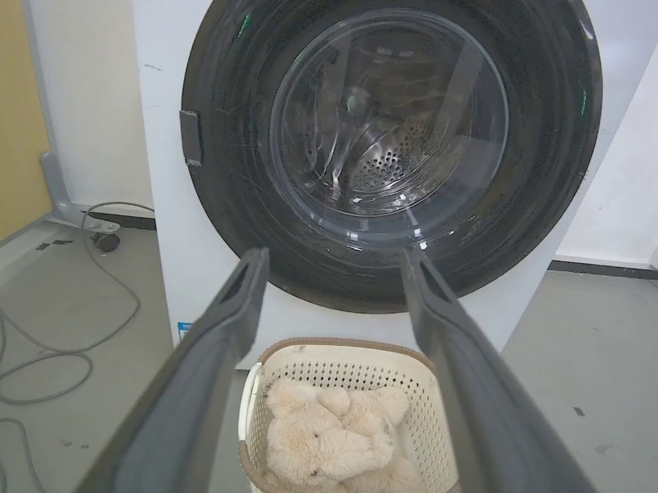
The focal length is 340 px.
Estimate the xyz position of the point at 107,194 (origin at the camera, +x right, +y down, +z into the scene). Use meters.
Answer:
(-0.706, -0.164, 1.076)

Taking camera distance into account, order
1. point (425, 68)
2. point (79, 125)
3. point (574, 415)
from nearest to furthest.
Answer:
point (425, 68)
point (574, 415)
point (79, 125)

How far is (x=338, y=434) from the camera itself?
46.2 cm

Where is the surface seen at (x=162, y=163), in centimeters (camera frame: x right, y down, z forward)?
(-22.2, -11.0, 45.1)

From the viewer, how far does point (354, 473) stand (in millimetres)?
449

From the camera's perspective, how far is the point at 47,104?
3.042ft

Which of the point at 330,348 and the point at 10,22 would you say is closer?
the point at 330,348

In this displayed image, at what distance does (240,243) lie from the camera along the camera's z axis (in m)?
0.480

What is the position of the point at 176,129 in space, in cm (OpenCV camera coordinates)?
(-19.3, -14.8, 42.4)

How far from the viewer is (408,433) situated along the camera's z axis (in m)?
0.584

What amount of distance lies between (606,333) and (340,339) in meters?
0.859

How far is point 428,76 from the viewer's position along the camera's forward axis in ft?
1.398

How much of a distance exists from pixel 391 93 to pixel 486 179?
182 mm

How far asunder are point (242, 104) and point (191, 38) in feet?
0.291

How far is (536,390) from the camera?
0.724m

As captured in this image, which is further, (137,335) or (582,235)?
(582,235)

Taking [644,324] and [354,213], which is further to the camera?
[644,324]

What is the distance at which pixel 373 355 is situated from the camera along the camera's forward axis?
1.973 ft

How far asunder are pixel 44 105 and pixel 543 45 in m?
1.193

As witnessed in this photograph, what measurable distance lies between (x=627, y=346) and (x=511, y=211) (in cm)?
80.0

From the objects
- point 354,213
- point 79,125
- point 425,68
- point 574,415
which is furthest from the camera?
point 79,125

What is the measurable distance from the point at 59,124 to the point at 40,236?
13.34 inches

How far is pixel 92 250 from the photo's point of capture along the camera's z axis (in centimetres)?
100.2
